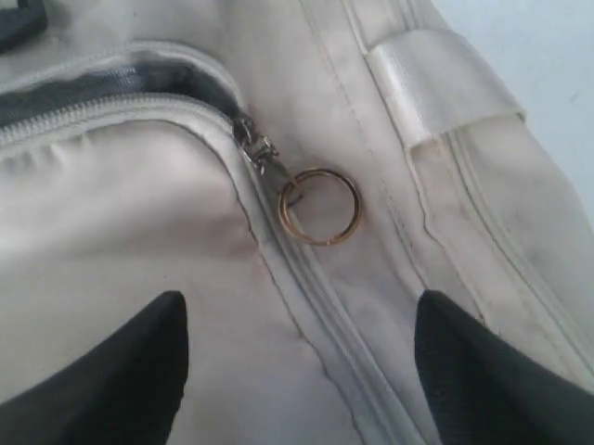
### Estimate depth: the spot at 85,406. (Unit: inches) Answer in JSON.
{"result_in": 2.7}

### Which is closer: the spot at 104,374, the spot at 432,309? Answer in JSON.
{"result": "spot at 104,374"}

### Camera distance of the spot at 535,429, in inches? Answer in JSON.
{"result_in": 2.5}

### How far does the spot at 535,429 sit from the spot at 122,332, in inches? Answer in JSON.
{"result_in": 2.9}

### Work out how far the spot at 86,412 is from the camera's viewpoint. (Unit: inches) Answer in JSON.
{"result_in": 2.6}

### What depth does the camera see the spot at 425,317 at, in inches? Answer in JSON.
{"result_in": 4.3}

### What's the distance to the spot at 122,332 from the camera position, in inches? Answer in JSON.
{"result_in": 3.7}

